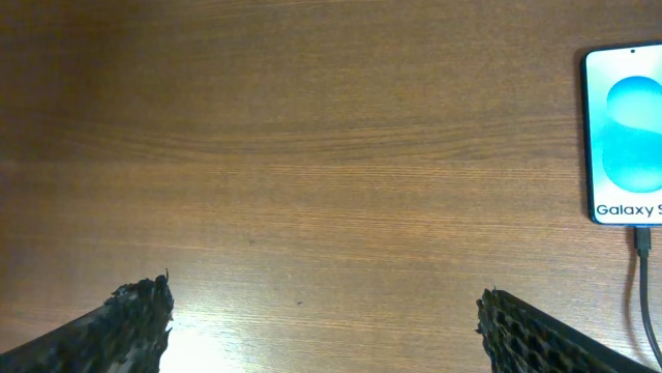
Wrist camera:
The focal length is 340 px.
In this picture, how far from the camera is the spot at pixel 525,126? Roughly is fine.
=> That's 317 mm.
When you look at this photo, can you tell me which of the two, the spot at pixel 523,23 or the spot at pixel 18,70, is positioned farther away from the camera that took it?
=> The spot at pixel 18,70 lies farther out.
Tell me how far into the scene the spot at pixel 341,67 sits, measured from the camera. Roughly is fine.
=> The spot at pixel 341,67 sits about 360 mm away.
